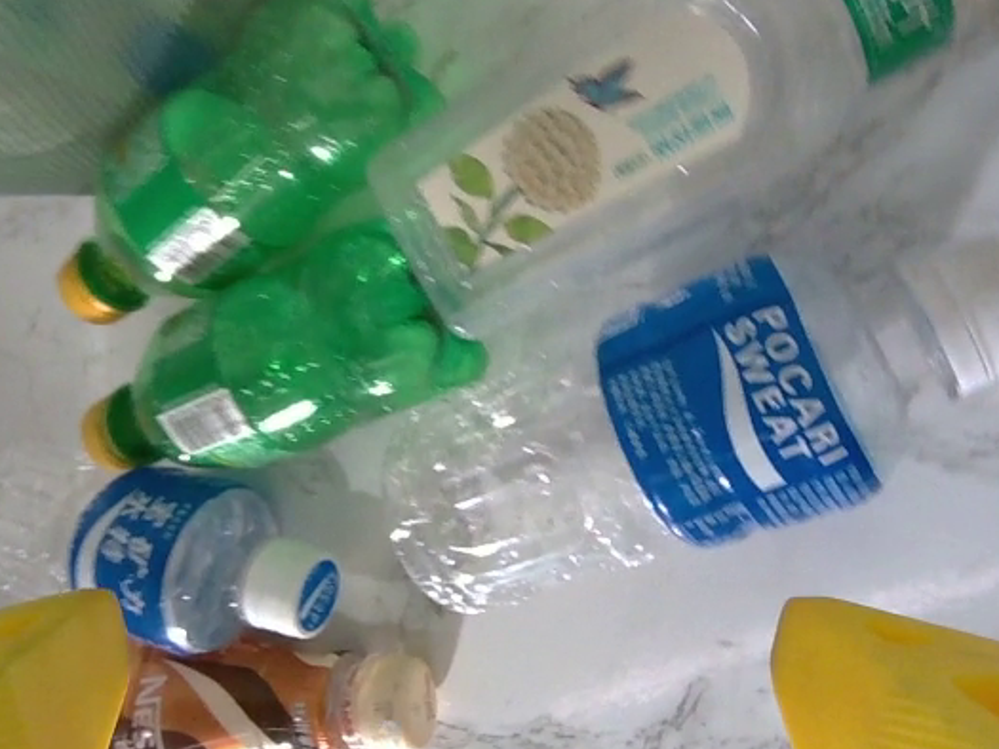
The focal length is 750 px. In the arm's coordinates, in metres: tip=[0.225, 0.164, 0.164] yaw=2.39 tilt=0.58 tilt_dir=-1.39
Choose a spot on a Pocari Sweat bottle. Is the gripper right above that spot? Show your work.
Pocari Sweat bottle: at (733, 407)
Going straight down, the gripper lands at: (632, 471)
Error right in the image: about 0.021 m
Error up in the image: about 0.017 m
Image right, in the arm's axes = (cos(yaw), sin(yaw)) = (cos(2.39), sin(2.39)) = (-0.731, 0.683)
Image up, in the arm's axes = (-sin(yaw), cos(yaw)) = (-0.683, -0.731)
Move = error right * image right + error up * image up = 0.021 * (-0.731, 0.683) + 0.017 * (-0.683, -0.731) = (-0.027, 0.002) m
Goal = tip + move = (0.225, 0.164) + (-0.027, 0.002) = (0.198, 0.166) m
Distance to move = sqrt((-0.027)^2 + 0.002^2) = 0.027 m
Lined up (within 0.02 m)? 0.027 >= 0.02, so no
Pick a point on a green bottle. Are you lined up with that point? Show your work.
Green bottle: at (229, 173)
Going straight down, the gripper lands at: (632, 471)
Error right in the image: about -0.122 m
Error up in the image: about 0.075 m
Image right, in the arm's axes = (cos(yaw), sin(yaw)) = (cos(2.39), sin(2.39)) = (-0.731, 0.683)
Image up, in the arm's axes = (-sin(yaw), cos(yaw)) = (-0.683, -0.731)
Move = error right * image right + error up * image up = -0.122 * (-0.731, 0.683) + 0.075 * (-0.683, -0.731) = (0.038, -0.138) m
Goal = tip + move = (0.225, 0.164) + (0.038, -0.138) = (0.263, 0.026) m
Distance to move = sqrt(0.038^2 + (-0.138)^2) = 0.143 m
Lined up (within 0.02 m)? 0.143 >= 0.02, so no
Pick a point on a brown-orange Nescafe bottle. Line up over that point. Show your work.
Brown-orange Nescafe bottle: at (221, 715)
Going straight down, the gripper lands at: (632, 471)
Error right in the image: about -0.147 m
Error up in the image: about -0.111 m
Image right, in the arm's axes = (cos(yaw), sin(yaw)) = (cos(2.39), sin(2.39)) = (-0.731, 0.683)
Image up, in the arm's axes = (-sin(yaw), cos(yaw)) = (-0.683, -0.731)
Move = error right * image right + error up * image up = -0.147 * (-0.731, 0.683) + (-0.111) * (-0.683, -0.731) = (0.183, -0.019) m
Goal = tip + move = (0.225, 0.164) + (0.183, -0.019) = (0.408, 0.145) m
Distance to move = sqrt(0.183^2 + (-0.019)^2) = 0.184 m
Lined up already (within 0.02 m)? 0.184 >= 0.02, so no
